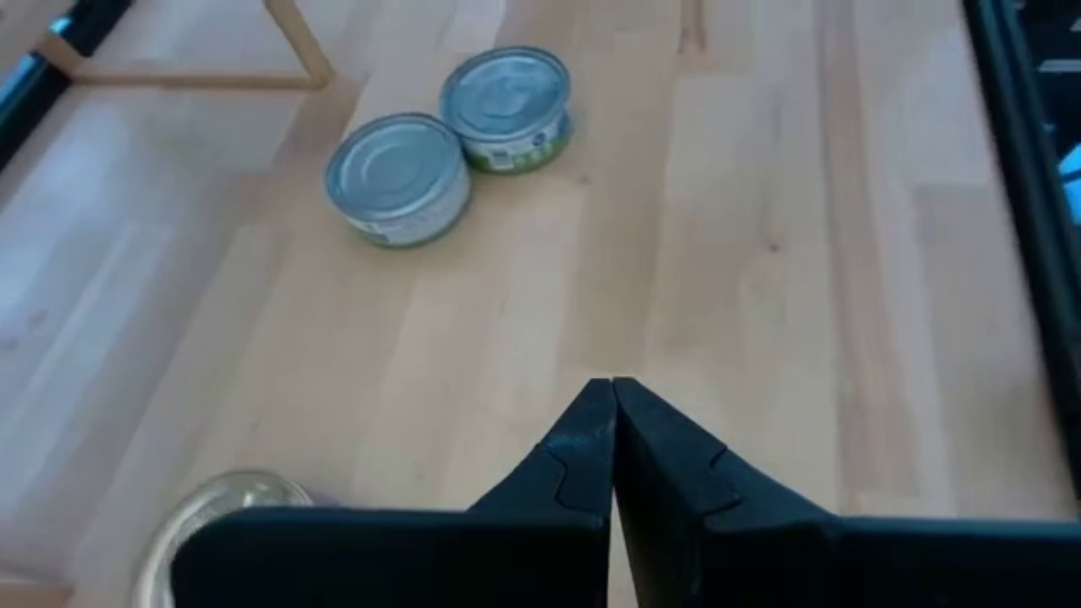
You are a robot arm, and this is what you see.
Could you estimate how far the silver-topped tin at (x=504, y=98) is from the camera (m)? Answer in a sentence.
Along the camera's viewing axis, the silver-topped tin at (x=504, y=98) is 0.348m out.

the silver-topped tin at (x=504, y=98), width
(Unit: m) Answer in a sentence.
The silver-topped tin at (x=504, y=98) is approximately 0.079m in width.

